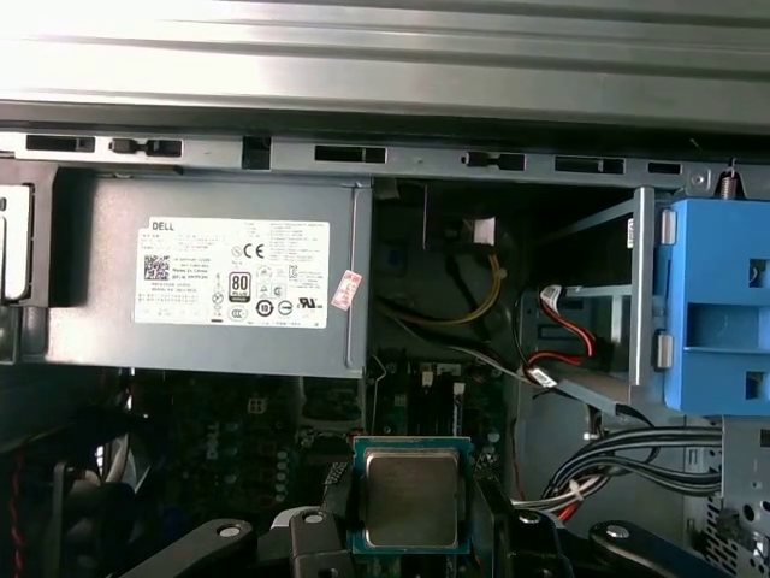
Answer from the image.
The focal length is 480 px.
Query: Going by the picture, should the blue drive bracket be shifted left or right to make it more off-centre?
Result: right
Query: With scissors working up from the picture's bottom, which of the cpu or the blue drive bracket do they reach first?
Result: the cpu
Query: To nest the blue drive bracket onto the cpu, which horizontal direction must the blue drive bracket move as the camera sees it: left or right?
Result: left
Query: Tapping the grey power supply box at (206, 277) on its left edge sends it which way, toward the centre or away from the centre of the image?
Result: toward the centre
